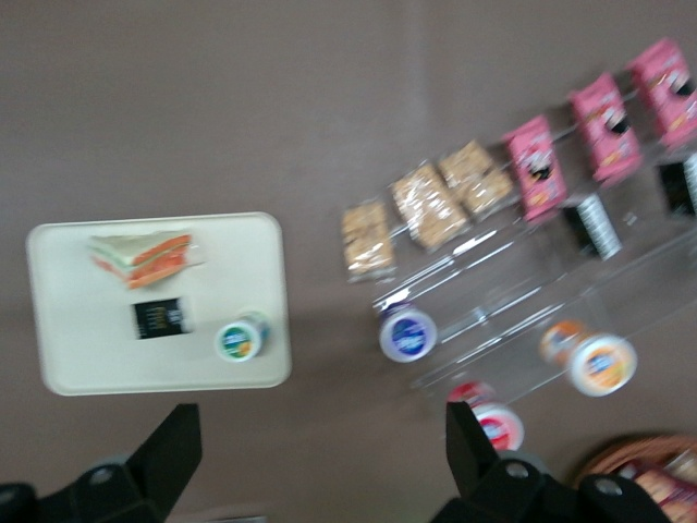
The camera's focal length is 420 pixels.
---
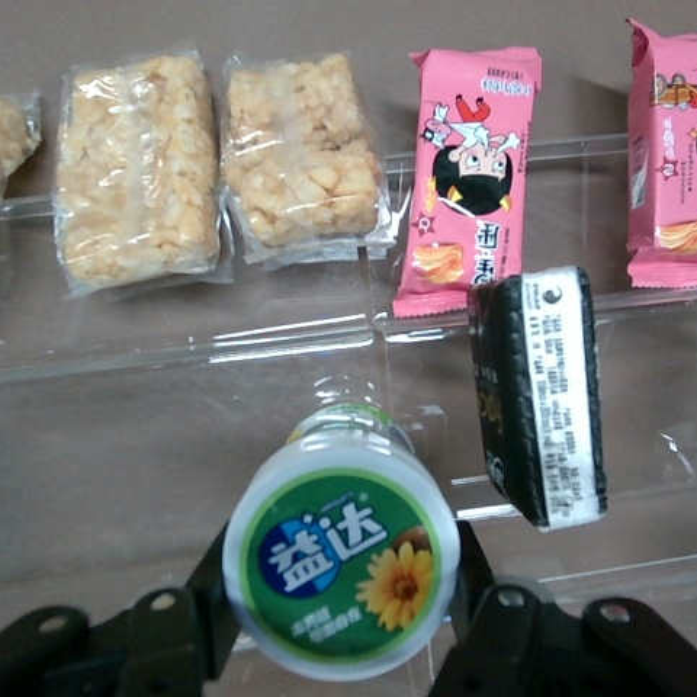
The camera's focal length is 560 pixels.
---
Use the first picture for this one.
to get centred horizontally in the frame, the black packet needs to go right.
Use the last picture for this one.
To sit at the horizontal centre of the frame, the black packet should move left.
